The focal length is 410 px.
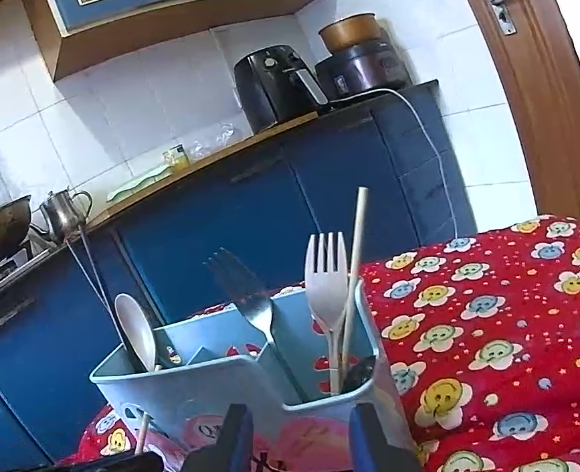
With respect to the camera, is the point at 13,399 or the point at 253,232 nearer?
the point at 13,399

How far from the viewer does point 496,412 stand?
21.9cm

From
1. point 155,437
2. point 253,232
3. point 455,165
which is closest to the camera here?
point 155,437

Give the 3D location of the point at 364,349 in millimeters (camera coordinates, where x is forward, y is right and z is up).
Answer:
(231, 44, -65)

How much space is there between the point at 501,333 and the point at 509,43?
126.8cm

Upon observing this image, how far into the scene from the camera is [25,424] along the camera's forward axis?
633 millimetres

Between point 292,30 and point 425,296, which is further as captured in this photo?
point 292,30

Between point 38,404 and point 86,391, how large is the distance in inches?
4.32

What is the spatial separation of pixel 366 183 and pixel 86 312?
84.7 cm

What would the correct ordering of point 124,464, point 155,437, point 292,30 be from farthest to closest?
point 292,30
point 155,437
point 124,464

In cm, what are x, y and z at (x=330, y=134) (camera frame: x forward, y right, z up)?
(113.8, 11.1, 28.9)

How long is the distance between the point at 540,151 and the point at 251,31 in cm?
122.3

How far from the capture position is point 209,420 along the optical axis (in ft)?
0.695

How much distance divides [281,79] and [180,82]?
0.405 meters

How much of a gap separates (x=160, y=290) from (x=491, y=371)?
0.723 m

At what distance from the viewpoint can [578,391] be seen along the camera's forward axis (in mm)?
196

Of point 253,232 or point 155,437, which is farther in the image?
point 253,232

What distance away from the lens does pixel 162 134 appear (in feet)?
4.513

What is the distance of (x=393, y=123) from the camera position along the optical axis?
4.279ft

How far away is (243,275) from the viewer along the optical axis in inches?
9.82

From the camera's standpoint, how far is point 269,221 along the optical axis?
3.295 feet

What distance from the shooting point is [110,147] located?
1.268m

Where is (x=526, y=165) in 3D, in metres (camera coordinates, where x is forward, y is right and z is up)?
(1.290, 0.835, 0.289)
